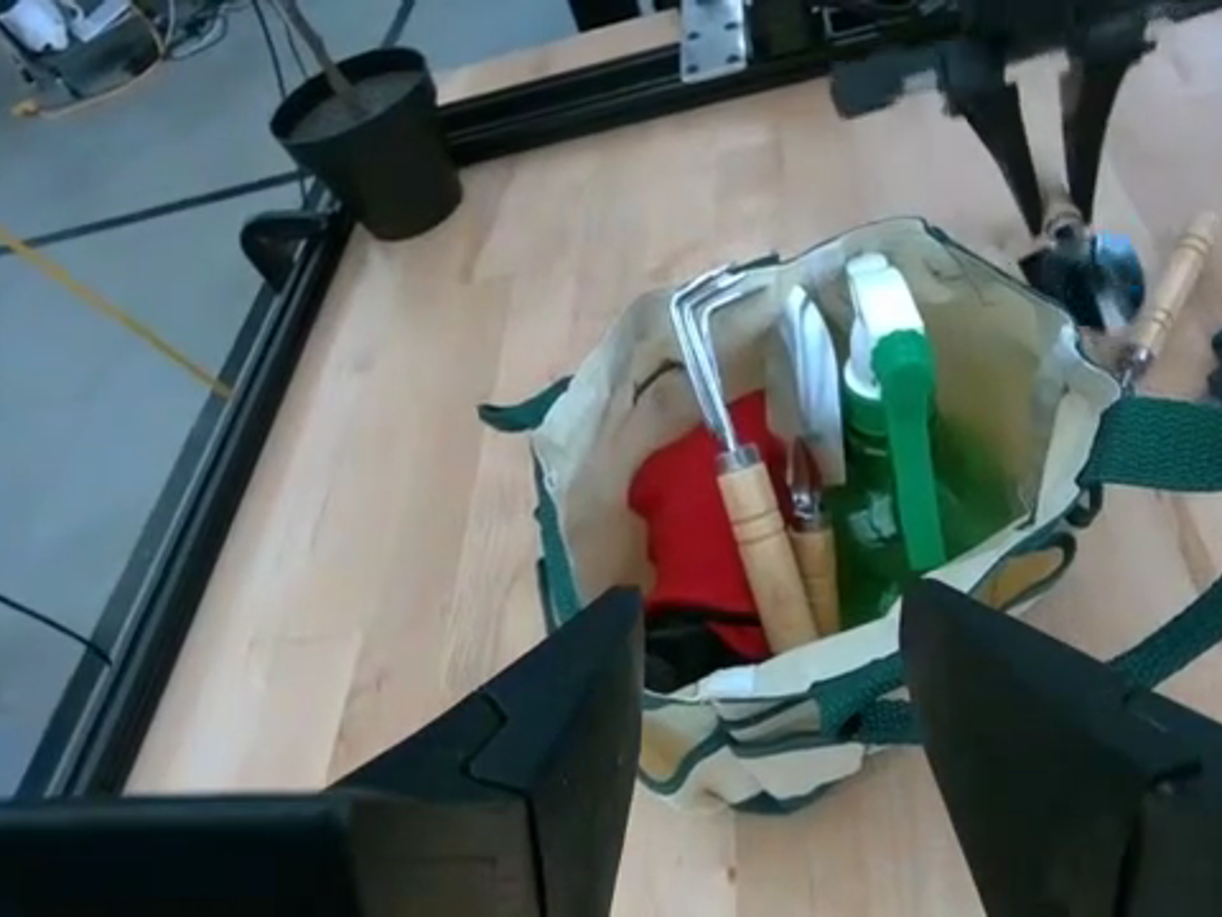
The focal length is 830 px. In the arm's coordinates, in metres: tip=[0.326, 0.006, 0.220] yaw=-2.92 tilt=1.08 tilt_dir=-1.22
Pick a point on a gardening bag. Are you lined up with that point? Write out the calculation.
Gardening bag: pixel (770, 729)
Going straight down, the gripper lands: below the picture
Offset right in the picture ≈ -0.017 m
Offset up in the picture ≈ 0.033 m
Picture right, in the arm's axes = (cos(yaw), sin(yaw)) = (cos(-2.92), sin(-2.92)) = (-0.976, -0.220)
Picture up, in the arm's axes = (-sin(yaw), cos(yaw)) = (0.220, -0.976)
Move = offset right × picture right + offset up × picture up = -0.017 × (-0.976, -0.220) + 0.033 × (0.220, -0.976) = (0.024, -0.028) m
New position = tip + move = (0.326, 0.006) + (0.024, -0.028) = (0.350, -0.022) m
Distance to move = √(0.024² + (-0.028)²) = 0.037 m
Lined up (within 0.02 m)? 0.037 ≥ 0.02, so no
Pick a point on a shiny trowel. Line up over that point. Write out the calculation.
Shiny trowel: pixel (803, 370)
Going straight down, the gripper lands: below the picture
Offset right in the picture ≈ 0.004 m
Offset up in the picture ≈ 0.158 m
Picture right, in the arm's axes = (cos(yaw), sin(yaw)) = (cos(-2.92), sin(-2.92)) = (-0.976, -0.220)
Picture up, in the arm's axes = (-sin(yaw), cos(yaw)) = (0.220, -0.976)
Move = offset right × picture right + offset up × picture up = 0.004 × (-0.976, -0.220) + 0.158 × (0.220, -0.976) = (0.031, -0.155) m
New position = tip + move = (0.326, 0.006) + (0.031, -0.155) = (0.357, -0.149) m
Distance to move = √(0.031² + (-0.155)²) = 0.158 m
Lined up before moving (within 0.02 m)? 0.158 ≥ 0.02, so no
